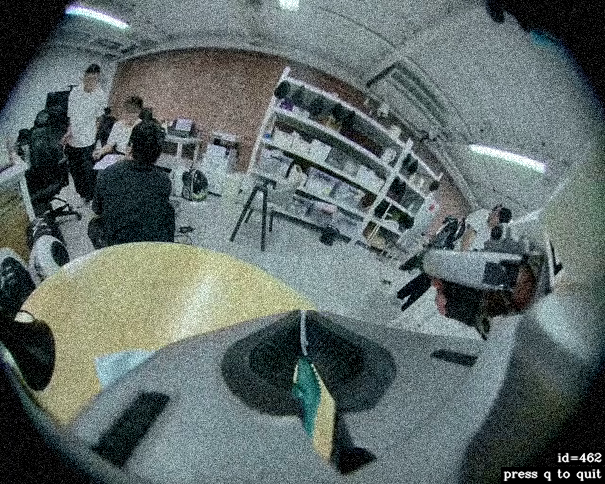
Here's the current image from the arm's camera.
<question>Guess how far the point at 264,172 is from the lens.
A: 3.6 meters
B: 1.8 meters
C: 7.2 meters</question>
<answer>B: 1.8 meters</answer>
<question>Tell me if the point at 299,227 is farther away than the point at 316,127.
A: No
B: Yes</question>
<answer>B: Yes</answer>
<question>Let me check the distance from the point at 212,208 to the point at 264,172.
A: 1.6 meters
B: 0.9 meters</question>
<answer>B: 0.9 meters</answer>
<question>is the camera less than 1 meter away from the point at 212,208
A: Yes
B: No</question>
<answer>B: No</answer>
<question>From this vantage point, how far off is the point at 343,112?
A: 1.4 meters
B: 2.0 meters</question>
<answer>A: 1.4 meters</answer>
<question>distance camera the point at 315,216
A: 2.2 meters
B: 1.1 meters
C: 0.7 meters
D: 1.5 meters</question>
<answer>A: 2.2 meters</answer>
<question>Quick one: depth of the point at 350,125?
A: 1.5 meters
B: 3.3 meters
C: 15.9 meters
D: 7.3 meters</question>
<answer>A: 1.5 meters</answer>
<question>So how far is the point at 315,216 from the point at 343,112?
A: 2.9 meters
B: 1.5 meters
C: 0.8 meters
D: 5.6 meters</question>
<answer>B: 1.5 meters</answer>
